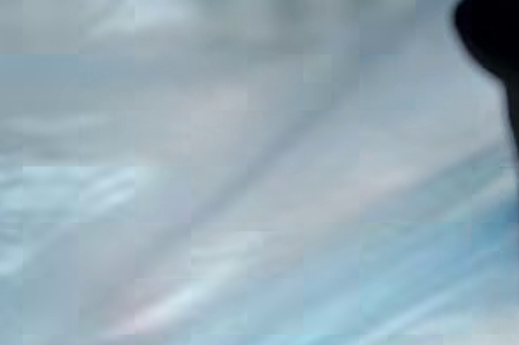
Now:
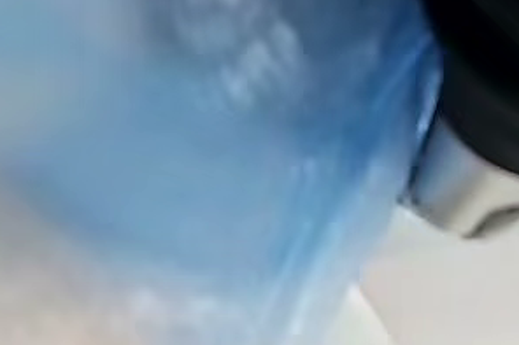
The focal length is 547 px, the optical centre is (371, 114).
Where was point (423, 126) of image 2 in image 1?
moved
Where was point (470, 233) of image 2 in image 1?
on the gripper
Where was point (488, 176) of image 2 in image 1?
on the gripper
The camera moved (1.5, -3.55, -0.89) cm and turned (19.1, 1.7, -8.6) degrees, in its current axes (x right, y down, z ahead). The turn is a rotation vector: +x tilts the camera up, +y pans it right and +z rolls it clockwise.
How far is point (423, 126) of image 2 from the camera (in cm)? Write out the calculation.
Match in image 1: it moved, so can't triangulate
Estimated depth ≈ 8.7 cm
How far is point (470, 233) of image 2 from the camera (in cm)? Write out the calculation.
Match in image 1: it moves with the camera, so can't triangulate
Estimated depth ≈ 10.0 cm
